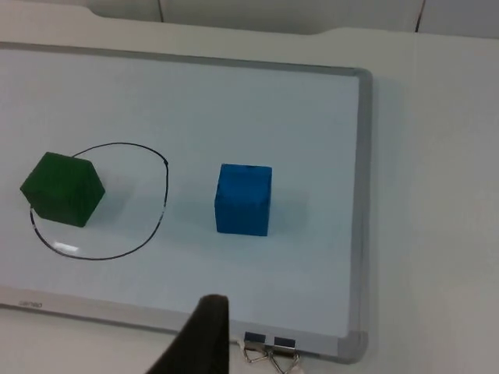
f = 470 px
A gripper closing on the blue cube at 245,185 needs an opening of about 5.0 cm.
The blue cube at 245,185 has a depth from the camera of 44.5 cm.
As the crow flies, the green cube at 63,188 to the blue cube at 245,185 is 17.1 cm.
